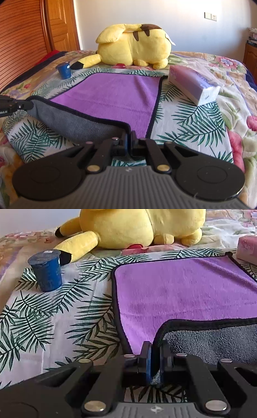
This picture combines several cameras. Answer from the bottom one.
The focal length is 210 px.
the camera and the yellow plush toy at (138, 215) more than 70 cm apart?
no
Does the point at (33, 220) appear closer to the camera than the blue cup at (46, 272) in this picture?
no
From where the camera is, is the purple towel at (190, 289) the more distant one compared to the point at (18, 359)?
yes
